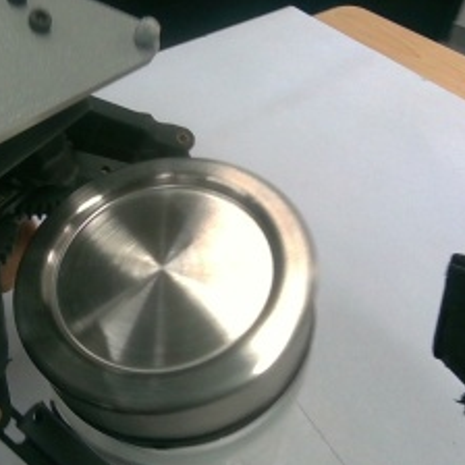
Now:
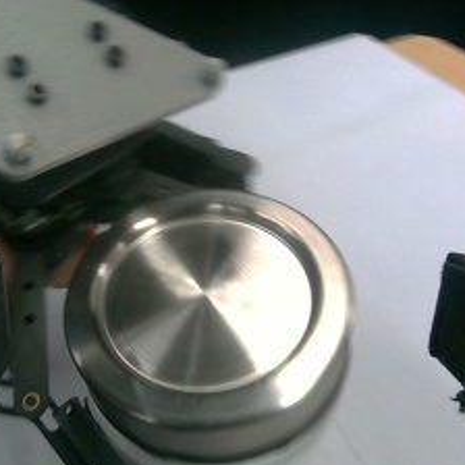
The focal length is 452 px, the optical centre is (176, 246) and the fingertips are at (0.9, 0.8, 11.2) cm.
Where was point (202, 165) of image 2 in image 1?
[140, 142]
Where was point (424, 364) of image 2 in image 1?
[380, 331]
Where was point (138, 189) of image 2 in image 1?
[75, 173]
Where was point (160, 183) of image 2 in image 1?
[99, 165]
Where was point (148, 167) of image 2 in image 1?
[82, 149]
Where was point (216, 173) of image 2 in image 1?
[157, 149]
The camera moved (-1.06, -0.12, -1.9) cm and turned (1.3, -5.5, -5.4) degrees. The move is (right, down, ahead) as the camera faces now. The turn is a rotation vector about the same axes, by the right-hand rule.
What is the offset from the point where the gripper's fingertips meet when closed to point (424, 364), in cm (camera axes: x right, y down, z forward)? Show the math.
Same point in image 1: (380, 331)
Lens distortion: small
Corrected for the turn = (380, 331) rotated by (-1.3, 5.5, 5.4) degrees = (426, 368)
Disparity in y = 368 − 364 = 4 px, too small to triangulate
Depth by eye ≈ 26.5 cm
Right of the camera ≈ 14.7 cm
Down from the camera ≈ 7.0 cm
Offset = (right, down, depth) − fingertips = (14.7, 7.0, 26.5) − (0.9, 0.8, 11.2) = (13.8, 6.2, 15.3) cm
Between the fingers? no
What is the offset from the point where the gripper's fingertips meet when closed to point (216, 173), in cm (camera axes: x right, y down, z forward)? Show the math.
Same point in image 1: (157, 149)
Lens distortion: small
Corrected for the turn = (157, 149) rotated by (-1.3, 5.5, 5.4) degrees = (209, 160)
Disparity in y = 160 − 173 = -13 px
Pixels from centre = 160 − 246 = -86 px
Depth = (focal length × move down − pixels from centre × move ahead) / disparity = (452 × (-0.12) − (-86) × (-1.9)) / (-13) = (-54.24 − 163.4) / (-13) = -217.64 / (-13) = 16.7 cm
Right of the camera = (x − centre x) × depth / focal length = (216 − 176) × 16.7 / 452 = 1.5 cm
Down from the camera = (y − centre y) × depth / focal length = (173 − 246) × 16.7 / 452 = -2.7 cm
Offset = (right, down, depth) − fingertips = (1.5, -2.7, 16.7) − (0.9, 0.8, 11.2) = (0.6, -3.5, 5.5) cm
Between the fingers? no
